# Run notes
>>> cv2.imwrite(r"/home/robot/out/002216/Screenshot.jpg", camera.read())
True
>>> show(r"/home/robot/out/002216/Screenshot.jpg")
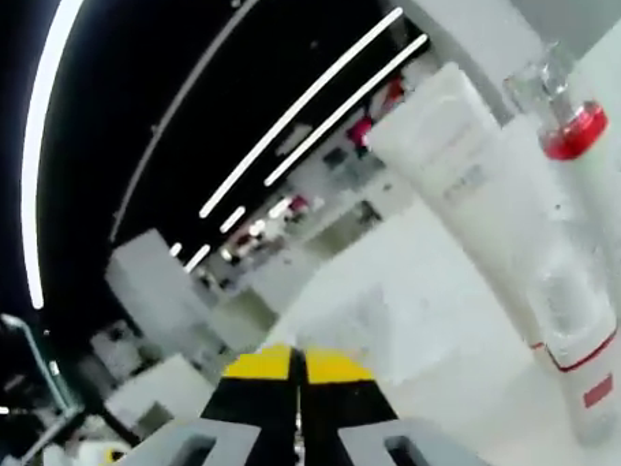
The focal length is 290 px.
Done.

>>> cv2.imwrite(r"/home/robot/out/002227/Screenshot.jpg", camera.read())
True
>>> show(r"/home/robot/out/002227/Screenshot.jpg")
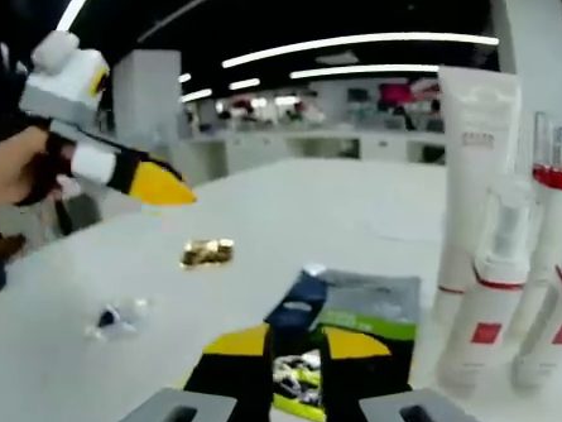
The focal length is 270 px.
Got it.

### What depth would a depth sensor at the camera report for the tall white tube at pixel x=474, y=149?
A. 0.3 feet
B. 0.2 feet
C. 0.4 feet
C

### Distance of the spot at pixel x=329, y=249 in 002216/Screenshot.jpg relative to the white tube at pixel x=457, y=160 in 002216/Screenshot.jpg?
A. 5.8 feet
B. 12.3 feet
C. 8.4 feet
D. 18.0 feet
C

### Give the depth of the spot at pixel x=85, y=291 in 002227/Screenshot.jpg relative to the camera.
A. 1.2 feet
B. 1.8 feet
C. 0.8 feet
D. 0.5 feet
C

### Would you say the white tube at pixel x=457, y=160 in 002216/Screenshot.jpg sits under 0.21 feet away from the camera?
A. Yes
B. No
B

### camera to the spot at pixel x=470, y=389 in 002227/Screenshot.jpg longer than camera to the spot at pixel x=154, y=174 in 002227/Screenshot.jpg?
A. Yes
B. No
B

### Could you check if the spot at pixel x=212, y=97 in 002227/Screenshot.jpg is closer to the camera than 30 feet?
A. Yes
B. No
A

